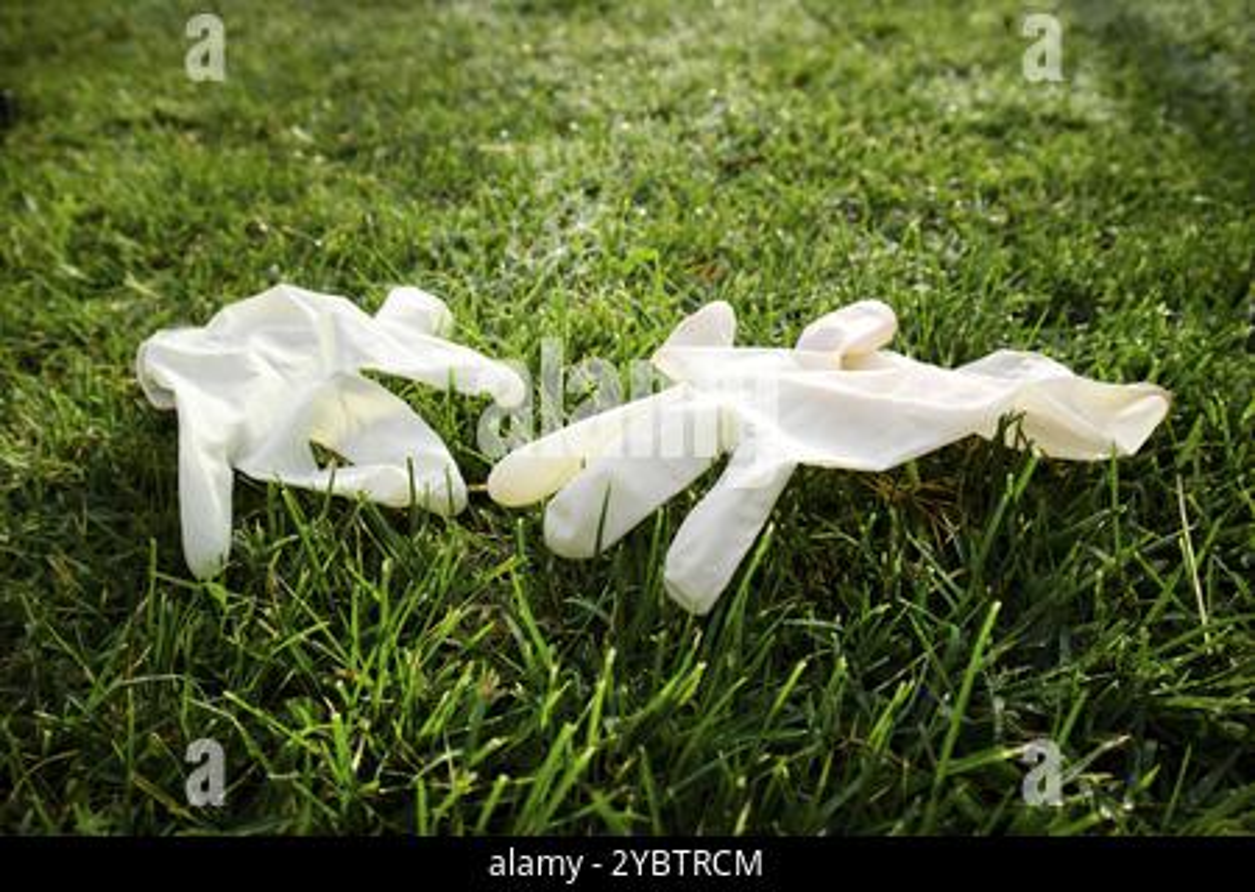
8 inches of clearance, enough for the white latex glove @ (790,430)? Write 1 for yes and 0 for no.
1

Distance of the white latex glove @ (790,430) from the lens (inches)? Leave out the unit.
19.5

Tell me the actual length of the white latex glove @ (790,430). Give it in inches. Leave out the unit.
8.9

